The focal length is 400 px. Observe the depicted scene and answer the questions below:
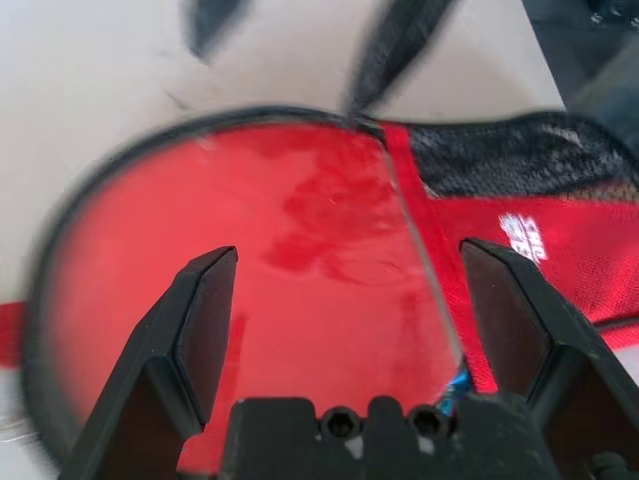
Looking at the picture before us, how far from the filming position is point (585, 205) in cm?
18.8

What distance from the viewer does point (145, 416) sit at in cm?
7.3

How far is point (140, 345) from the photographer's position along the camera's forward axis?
0.260 ft

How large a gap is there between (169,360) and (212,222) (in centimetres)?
11.0

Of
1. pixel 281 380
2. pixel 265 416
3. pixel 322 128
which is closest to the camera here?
pixel 265 416

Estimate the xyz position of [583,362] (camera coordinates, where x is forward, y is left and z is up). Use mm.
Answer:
(71, -49, -23)

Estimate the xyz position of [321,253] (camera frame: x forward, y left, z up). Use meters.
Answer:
(0.182, -0.001, -0.006)

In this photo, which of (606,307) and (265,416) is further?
(606,307)

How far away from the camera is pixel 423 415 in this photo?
62 mm

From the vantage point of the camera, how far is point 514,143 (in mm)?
209

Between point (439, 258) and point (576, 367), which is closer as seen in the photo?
point (576, 367)

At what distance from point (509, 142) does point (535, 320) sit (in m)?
0.155

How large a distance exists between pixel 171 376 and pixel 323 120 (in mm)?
170

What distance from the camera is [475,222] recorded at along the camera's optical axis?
185 mm

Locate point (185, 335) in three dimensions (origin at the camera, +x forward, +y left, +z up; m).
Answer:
(0.083, 0.029, -0.020)

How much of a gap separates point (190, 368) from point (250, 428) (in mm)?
29

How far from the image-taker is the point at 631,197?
0.192 meters

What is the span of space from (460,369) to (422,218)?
2.77 inches

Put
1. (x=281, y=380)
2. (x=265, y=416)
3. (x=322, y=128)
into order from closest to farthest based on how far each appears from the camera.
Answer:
1. (x=265, y=416)
2. (x=281, y=380)
3. (x=322, y=128)

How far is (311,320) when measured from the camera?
0.166 m

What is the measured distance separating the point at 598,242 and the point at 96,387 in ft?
0.719

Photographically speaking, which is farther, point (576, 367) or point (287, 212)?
point (287, 212)

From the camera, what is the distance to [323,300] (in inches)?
6.73
